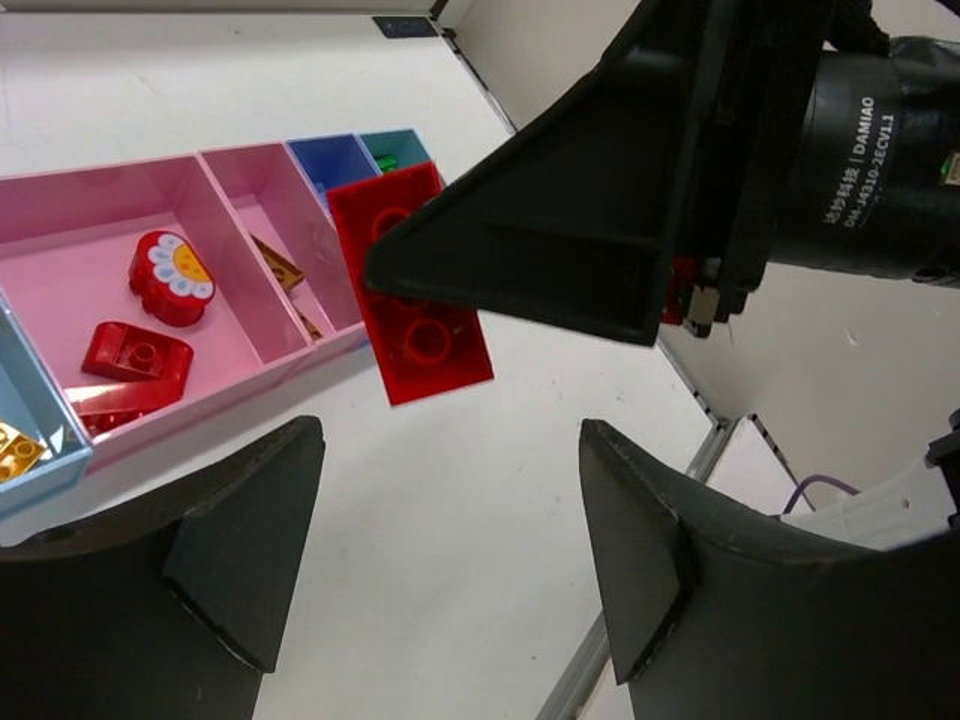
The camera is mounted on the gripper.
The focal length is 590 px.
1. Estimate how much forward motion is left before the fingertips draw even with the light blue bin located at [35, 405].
~0.114 m
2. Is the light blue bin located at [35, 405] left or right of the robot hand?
left
